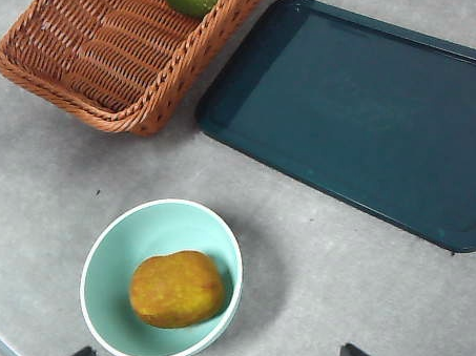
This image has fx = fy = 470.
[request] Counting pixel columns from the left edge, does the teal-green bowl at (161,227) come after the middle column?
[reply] no
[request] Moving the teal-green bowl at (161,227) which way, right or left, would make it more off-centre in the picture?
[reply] left
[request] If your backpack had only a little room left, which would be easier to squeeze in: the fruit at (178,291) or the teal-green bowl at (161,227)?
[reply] the fruit
